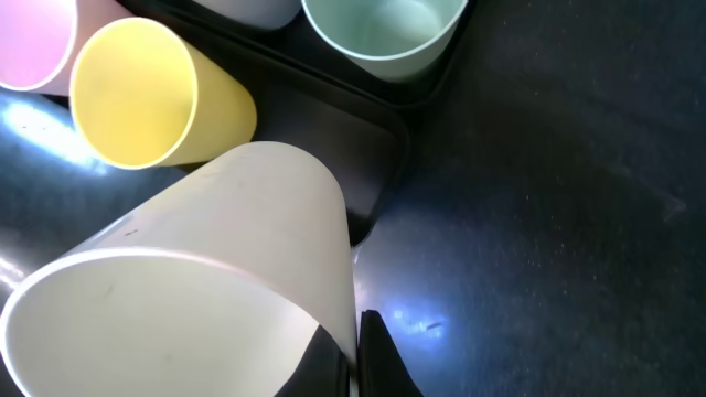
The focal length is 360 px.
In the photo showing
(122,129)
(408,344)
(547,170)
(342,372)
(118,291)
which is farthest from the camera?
(408,344)

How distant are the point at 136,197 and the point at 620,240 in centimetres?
33.3

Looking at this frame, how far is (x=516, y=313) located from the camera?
22.6 centimetres

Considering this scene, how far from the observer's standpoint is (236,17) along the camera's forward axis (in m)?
0.211

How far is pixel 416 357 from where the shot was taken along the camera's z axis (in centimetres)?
24.1

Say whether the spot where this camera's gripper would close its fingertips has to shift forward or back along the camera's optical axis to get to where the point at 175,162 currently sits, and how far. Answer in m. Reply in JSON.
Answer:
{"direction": "forward", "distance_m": 0.091}

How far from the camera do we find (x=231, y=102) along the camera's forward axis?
8.10 inches

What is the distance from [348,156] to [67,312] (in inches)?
6.98

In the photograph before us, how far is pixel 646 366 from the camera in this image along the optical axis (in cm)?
21.5

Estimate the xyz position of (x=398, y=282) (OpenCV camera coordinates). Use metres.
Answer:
(0.031, 0.053, 0.239)

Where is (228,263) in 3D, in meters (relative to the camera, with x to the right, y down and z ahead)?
(-0.021, 0.010, 0.062)

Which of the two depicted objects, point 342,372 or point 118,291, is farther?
point 118,291

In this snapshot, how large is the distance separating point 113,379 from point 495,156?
211 mm

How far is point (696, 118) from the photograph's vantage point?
0.199 metres

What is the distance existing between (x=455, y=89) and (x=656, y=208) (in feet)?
0.443

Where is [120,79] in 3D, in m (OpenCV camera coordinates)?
(-0.125, -0.066, 0.195)

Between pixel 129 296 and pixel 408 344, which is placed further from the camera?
pixel 408 344

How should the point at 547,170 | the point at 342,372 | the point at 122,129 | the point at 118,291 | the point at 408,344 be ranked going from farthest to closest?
the point at 408,344 > the point at 547,170 > the point at 122,129 > the point at 118,291 > the point at 342,372

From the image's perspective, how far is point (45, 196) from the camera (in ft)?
0.971

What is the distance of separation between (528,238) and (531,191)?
0.096 ft

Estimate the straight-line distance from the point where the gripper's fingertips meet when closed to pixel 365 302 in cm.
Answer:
15.1

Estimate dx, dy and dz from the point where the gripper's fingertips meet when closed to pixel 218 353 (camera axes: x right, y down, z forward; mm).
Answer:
(-40, 11, 10)

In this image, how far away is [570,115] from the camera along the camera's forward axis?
21.1 cm

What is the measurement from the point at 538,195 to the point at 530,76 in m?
0.071

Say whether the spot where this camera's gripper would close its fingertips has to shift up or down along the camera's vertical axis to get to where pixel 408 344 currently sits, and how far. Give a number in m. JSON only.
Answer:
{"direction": "down", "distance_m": 0.061}

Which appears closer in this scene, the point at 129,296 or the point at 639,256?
the point at 129,296

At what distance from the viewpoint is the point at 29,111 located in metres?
0.294
